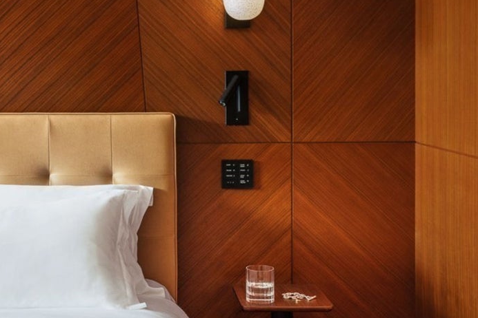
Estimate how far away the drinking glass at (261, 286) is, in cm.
243.2
